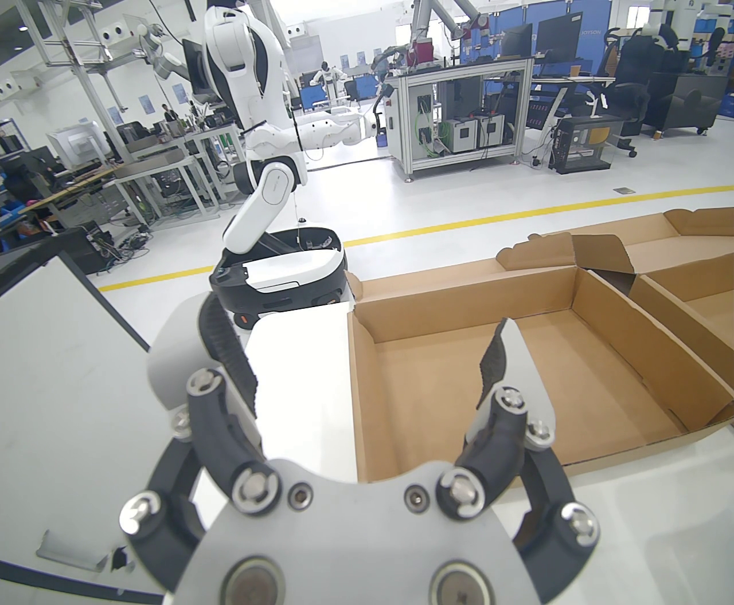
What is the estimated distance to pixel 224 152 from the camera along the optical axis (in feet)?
10.898

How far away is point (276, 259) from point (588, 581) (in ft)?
4.671

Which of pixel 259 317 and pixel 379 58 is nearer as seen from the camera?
pixel 259 317

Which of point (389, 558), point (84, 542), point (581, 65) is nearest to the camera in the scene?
point (389, 558)

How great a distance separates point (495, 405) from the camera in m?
0.078

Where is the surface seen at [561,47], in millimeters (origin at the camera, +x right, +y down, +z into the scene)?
(1738, -2226, 2108)

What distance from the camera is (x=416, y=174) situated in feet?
9.941

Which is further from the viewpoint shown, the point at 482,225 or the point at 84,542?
the point at 482,225

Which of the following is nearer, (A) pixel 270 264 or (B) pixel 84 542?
(B) pixel 84 542

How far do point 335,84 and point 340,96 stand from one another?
18.8 cm

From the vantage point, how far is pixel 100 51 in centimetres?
285.5

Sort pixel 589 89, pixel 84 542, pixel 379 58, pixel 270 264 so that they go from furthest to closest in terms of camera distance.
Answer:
1. pixel 379 58
2. pixel 589 89
3. pixel 270 264
4. pixel 84 542

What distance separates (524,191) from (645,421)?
260.5 cm

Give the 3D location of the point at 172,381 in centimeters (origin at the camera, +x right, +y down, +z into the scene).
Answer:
(-5.9, 2.4, 8.5)

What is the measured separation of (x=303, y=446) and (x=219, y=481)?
282mm

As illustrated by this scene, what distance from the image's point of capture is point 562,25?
198.9 centimetres

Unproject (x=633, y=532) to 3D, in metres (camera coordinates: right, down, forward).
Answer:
(0.224, 0.184, 0.193)

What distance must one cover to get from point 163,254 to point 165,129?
6.754 feet

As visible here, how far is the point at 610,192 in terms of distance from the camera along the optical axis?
2.072m

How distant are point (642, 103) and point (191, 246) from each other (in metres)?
4.796

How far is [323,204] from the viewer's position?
9.272 feet

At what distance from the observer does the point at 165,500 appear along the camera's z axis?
0.065 m

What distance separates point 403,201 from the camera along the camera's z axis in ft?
8.349
